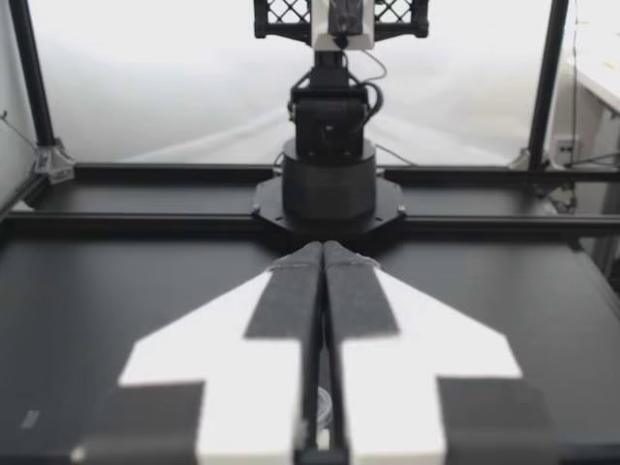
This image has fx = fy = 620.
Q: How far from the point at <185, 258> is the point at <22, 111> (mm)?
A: I'd say 379 millimeters.
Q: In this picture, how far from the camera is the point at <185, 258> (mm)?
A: It's 745 millimeters away.
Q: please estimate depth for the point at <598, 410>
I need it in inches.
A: About 20.7 inches.
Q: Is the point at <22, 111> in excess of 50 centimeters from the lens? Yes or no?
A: yes
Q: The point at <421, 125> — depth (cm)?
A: That's 102.3 centimeters.
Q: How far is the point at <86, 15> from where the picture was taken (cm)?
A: About 93.5 centimeters from the camera.
